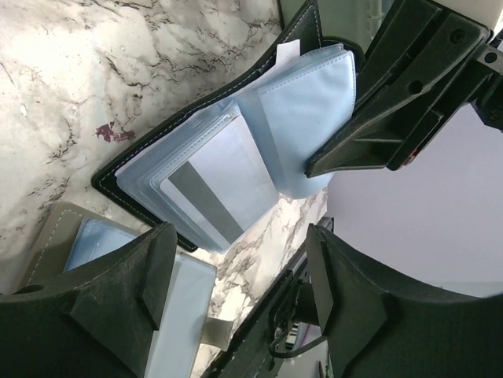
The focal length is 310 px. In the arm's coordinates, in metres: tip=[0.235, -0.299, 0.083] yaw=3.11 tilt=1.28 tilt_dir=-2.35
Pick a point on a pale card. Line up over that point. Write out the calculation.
Pale card: at (216, 189)
Spot straight below the gripper: (129, 220)
Offset right in the picture ≈ 0.016 m
Offset up in the picture ≈ 0.020 m
Picture right, in the arm's axes = (cos(yaw), sin(yaw)) = (cos(3.11), sin(3.11)) = (-1.000, 0.032)
Picture up, in the arm's axes = (-sin(yaw), cos(yaw)) = (-0.032, -1.000)
Move = offset right × picture right + offset up × picture up = 0.016 × (-1.000, 0.032) + 0.020 × (-0.032, -1.000) = (-0.017, -0.019) m
Target = tip + move = (0.235, -0.299) + (-0.017, -0.019) = (0.218, -0.318) m
Length of the move = √((-0.017)² + (-0.019)²) = 0.025 m
Lined up to begin with (within 0.02 m)? 0.025 ≥ 0.02, so no
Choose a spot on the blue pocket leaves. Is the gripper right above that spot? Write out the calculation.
Blue pocket leaves: at (310, 102)
Spot straight below the gripper: (129, 220)
Offset right in the picture ≈ 0.031 m
Offset up in the picture ≈ 0.065 m
Picture right, in the arm's axes = (cos(yaw), sin(yaw)) = (cos(3.11), sin(3.11)) = (-1.000, 0.032)
Picture up, in the arm's axes = (-sin(yaw), cos(yaw)) = (-0.032, -1.000)
Move = offset right × picture right + offset up × picture up = 0.031 × (-1.000, 0.032) + 0.065 × (-0.032, -1.000) = (-0.033, -0.064) m
Target = tip + move = (0.235, -0.299) + (-0.033, -0.064) = (0.202, -0.363) m
Length of the move = √((-0.033)² + (-0.064)²) = 0.072 m
Lined up (within 0.02 m)? 0.072 ≥ 0.02, so no
